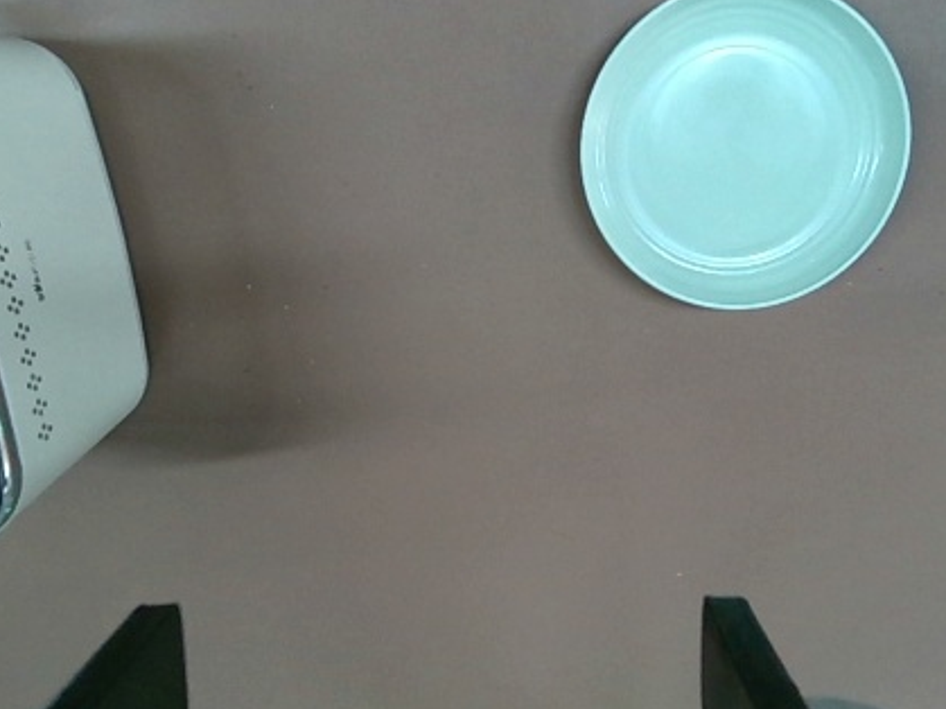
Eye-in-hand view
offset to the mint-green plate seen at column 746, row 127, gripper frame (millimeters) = right 159, up 129, forward 388
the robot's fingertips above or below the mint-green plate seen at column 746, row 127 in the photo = below
